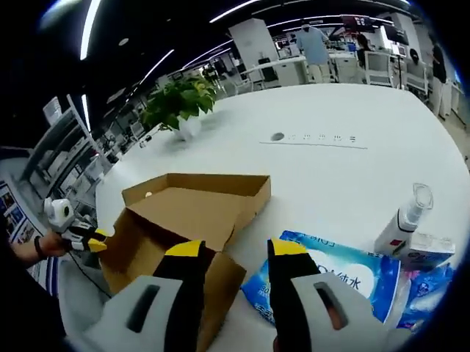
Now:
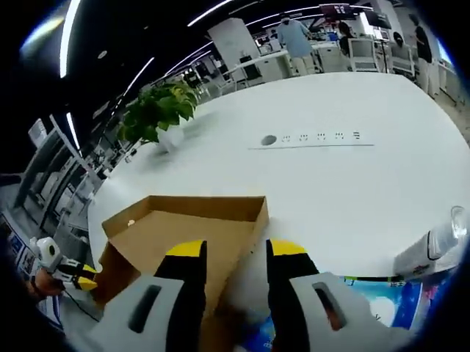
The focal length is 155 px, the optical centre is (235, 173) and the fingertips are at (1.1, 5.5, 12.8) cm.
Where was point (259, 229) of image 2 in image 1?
[261, 202]
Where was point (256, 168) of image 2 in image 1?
[264, 157]
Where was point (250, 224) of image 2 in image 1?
[253, 197]
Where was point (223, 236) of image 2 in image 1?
[228, 206]
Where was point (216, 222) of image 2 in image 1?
[223, 196]
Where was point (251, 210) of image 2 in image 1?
[255, 185]
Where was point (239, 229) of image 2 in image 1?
[242, 201]
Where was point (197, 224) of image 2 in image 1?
[211, 196]
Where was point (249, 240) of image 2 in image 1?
[251, 209]
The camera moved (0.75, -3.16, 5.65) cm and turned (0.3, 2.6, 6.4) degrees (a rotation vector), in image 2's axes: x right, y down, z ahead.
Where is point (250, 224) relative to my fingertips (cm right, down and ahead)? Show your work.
Match in image 1: (253, 197)
Lens distortion: too large to triangulate
Depth: about 22.4 cm
Right of the camera: about 2.3 cm
Down from the camera: about 7.6 cm
From the fingertips = (right, down, depth) - fingertips = (2.3, 7.6, 22.4) - (1.1, 5.5, 12.8) = (1.2, 2.1, 9.6) cm
Between the fingers? no
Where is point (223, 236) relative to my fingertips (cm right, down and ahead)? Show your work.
Match in image 1: (228, 206)
Lens distortion: too large to triangulate
Depth: about 21.2 cm
Right of the camera: about -1.8 cm
Down from the camera: about 9.2 cm
From the fingertips = (right, down, depth) - fingertips = (-1.8, 9.2, 21.2) - (1.1, 5.5, 12.8) = (-2.9, 3.7, 8.4) cm
Between the fingers? no
